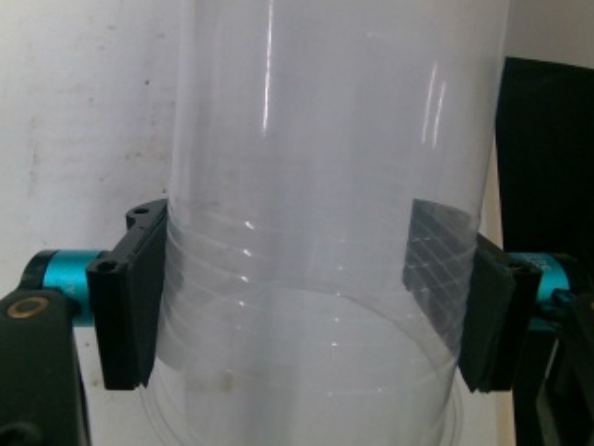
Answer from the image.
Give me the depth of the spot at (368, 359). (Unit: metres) 0.079 m.
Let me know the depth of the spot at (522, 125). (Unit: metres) 0.365 m.
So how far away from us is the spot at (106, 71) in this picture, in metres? 0.234 m.
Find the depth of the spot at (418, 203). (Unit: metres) 0.079 m.
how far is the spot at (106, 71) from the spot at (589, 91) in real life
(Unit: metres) 0.398 m.
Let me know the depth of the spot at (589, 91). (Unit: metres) 0.378 m.
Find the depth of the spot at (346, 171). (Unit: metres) 0.078 m.
